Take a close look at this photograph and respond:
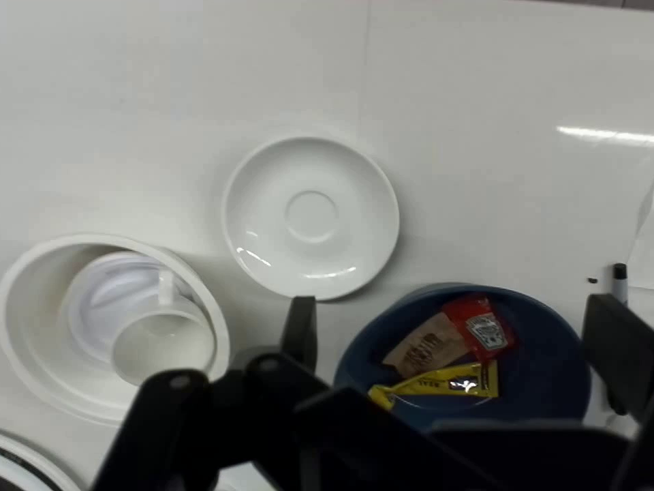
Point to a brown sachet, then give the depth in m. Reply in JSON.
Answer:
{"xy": [425, 346], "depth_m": 0.371}

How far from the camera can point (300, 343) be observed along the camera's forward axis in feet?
0.417

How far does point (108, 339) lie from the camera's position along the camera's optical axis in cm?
35.6

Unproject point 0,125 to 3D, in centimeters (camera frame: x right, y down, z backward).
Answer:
(-22.3, -8.2, -35.7)

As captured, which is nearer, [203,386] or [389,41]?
[203,386]

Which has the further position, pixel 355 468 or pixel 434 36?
pixel 434 36

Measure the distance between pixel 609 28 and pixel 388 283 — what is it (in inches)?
8.83

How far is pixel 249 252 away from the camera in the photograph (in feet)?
1.183

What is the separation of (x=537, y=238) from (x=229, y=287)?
0.765ft

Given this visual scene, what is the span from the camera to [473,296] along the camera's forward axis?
1.162 ft

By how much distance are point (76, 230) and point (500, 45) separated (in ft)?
1.071

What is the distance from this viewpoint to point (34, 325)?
36.6cm

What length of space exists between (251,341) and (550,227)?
0.806 feet

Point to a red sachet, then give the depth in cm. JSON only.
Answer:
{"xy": [484, 329], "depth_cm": 36.3}

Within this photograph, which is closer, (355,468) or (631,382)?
(355,468)

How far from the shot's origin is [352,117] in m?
0.339

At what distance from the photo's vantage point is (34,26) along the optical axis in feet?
1.084

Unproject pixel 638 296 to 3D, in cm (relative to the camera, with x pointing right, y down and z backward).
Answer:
(23.5, 3.8, -36.4)

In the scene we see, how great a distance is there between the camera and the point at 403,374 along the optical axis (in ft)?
1.262

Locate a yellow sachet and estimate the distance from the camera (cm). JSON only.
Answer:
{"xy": [452, 382], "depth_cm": 37.9}
